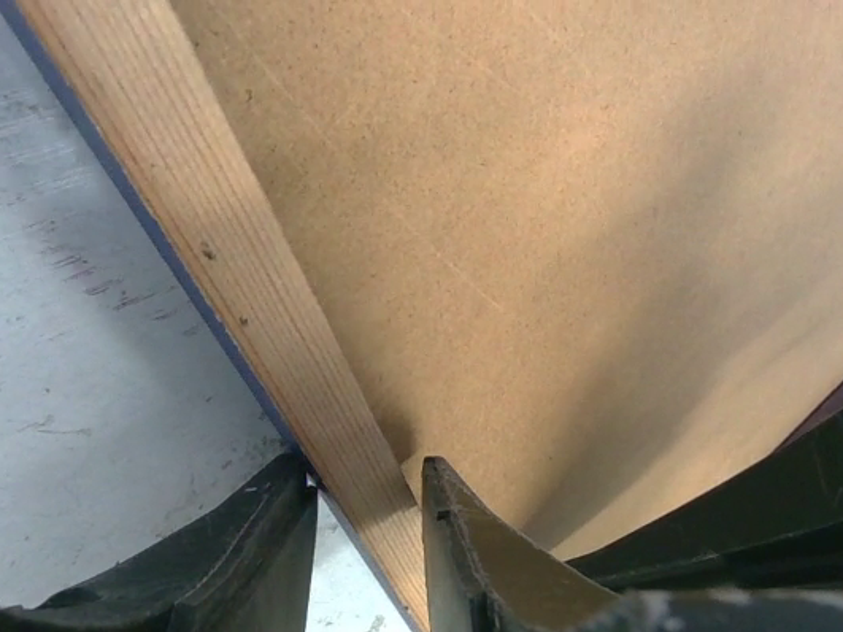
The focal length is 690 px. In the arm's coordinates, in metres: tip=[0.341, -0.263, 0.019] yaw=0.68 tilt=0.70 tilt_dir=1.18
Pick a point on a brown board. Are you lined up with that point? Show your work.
Brown board: pixel (616, 205)
Spot straight below the gripper: (363, 467)
Gap right in the picture ≈ 0.072 m
Gap up in the picture ≈ 0.045 m
Picture right, in the arm's axes = (cos(yaw), sin(yaw)) = (cos(0.68), sin(0.68)) = (0.778, 0.629)
Picture up, in the arm's axes = (-sin(yaw), cos(yaw)) = (-0.629, 0.778)
Move = gap right × picture right + gap up × picture up = 0.072 × (0.778, 0.629) + 0.045 × (-0.629, 0.778) = (0.028, 0.080) m
Target = tip + move = (0.341, -0.263) + (0.028, 0.080) = (0.369, -0.183) m
Distance to move = √(0.028² + 0.080²) = 0.085 m
Lined up (within 0.02 m)? 0.085 ≥ 0.02, so no
